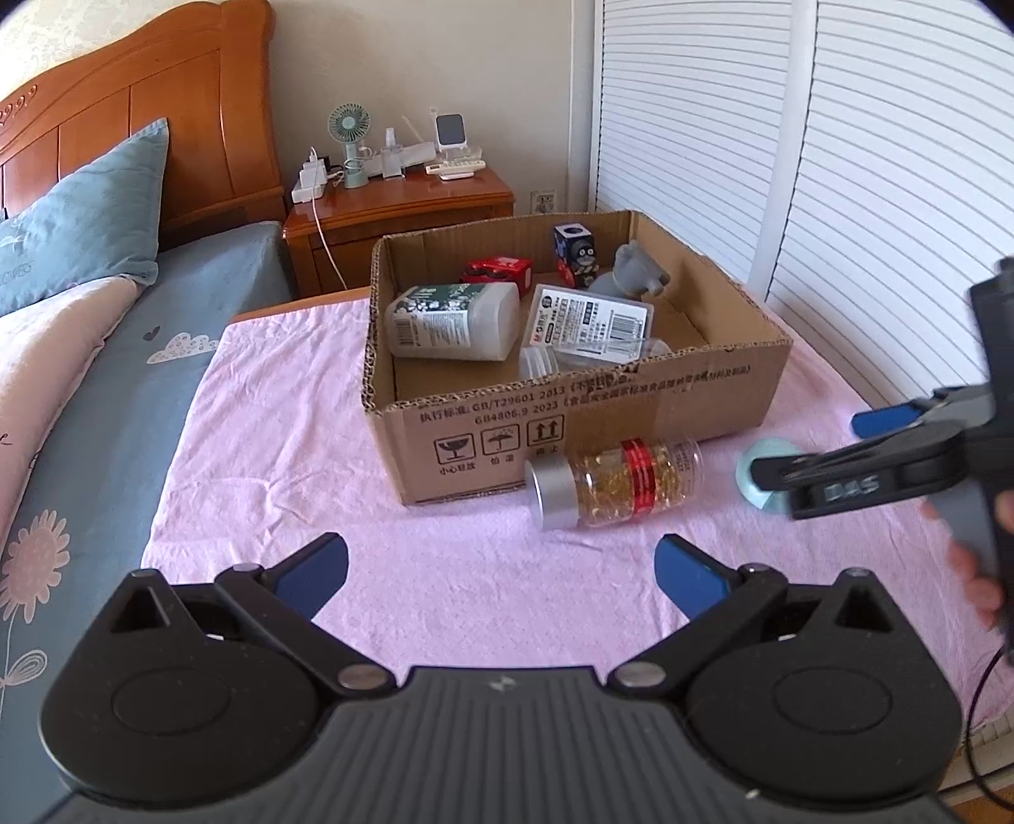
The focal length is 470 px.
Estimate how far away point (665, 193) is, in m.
0.90
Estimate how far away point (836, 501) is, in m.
0.15
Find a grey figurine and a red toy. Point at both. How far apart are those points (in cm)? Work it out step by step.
Grey figurine: pixel (635, 276), depth ~ 31.7 cm
Red toy: pixel (494, 270), depth ~ 39.0 cm
Offset in the image plane ~ 10.5 cm
Depth offset = 39.0 - 31.7 = 7.3 cm
Straight-line distance = sqrt(offset in the image plane**2 + depth offset**2) = sqrt(10.5**2 + 7.3**2) = 12.8 cm
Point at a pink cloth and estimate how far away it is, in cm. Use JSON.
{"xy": [276, 461], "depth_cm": 29.4}
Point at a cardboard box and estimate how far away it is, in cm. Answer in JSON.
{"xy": [455, 427], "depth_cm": 22.9}
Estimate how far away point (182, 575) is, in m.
0.23
